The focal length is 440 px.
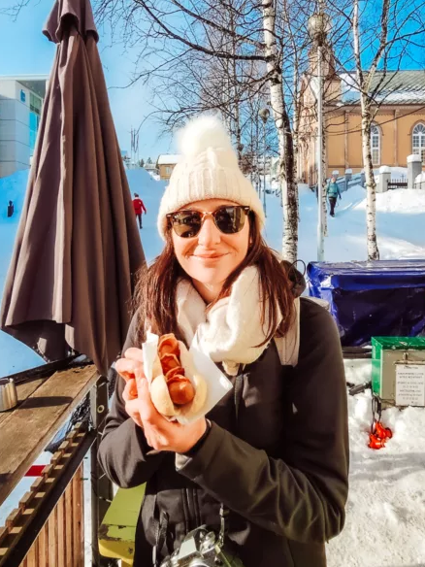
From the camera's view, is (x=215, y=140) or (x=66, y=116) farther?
(x=66, y=116)

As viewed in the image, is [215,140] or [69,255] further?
[69,255]

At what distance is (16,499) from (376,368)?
11.8 feet

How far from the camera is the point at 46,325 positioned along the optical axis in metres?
2.65

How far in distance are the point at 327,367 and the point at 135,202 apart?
53.8 ft

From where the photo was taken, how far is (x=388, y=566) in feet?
10.4

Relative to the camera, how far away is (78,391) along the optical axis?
2.44m

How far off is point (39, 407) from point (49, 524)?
2.01 feet

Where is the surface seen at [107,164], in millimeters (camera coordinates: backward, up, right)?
(-2729, 768, -672)

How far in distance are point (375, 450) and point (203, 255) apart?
361 cm

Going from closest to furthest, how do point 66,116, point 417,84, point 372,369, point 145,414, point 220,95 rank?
1. point 145,414
2. point 66,116
3. point 372,369
4. point 220,95
5. point 417,84

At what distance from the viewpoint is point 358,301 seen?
245 inches

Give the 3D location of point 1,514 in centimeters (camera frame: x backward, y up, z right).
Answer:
(-367, -174, -164)

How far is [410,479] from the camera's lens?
12.9 ft

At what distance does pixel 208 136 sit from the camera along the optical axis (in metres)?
1.53

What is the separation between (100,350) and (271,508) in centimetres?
158

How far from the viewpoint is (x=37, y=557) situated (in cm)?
225

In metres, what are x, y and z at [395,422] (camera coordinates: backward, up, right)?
(-4.68, -1.32, 1.79)

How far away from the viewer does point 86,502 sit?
12.4 ft

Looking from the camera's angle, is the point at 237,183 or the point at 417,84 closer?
the point at 237,183

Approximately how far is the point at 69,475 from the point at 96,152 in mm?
1784

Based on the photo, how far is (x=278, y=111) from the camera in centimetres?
578

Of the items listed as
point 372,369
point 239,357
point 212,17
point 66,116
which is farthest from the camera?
point 212,17
